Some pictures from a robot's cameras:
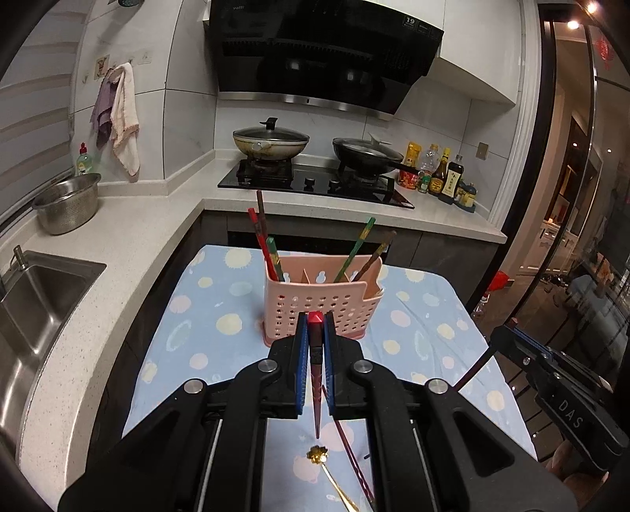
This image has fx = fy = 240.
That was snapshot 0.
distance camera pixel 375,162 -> About 90 centimetres
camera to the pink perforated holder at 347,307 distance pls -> About 36 centimetres
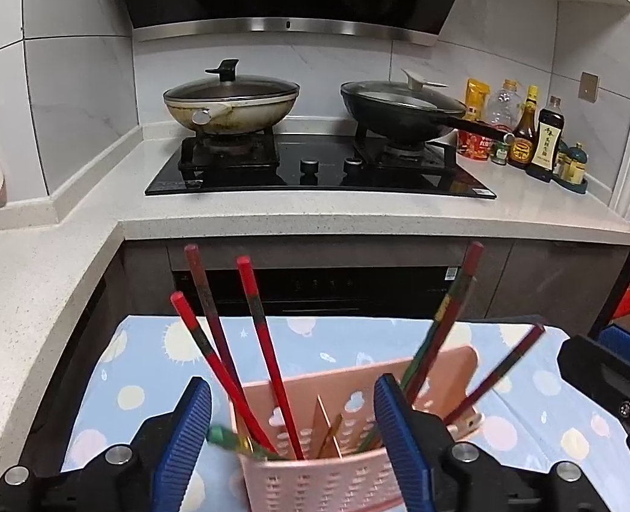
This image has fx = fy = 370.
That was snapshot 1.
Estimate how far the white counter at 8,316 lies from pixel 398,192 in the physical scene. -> About 72 centimetres
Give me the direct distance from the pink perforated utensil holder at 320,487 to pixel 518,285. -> About 78 centimetres
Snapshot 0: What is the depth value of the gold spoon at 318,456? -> About 23 centimetres
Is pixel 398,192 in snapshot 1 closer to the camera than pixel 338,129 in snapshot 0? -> Yes
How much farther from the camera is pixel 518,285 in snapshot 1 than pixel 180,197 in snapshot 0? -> 13 centimetres
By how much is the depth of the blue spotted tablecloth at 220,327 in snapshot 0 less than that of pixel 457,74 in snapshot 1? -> 69 centimetres
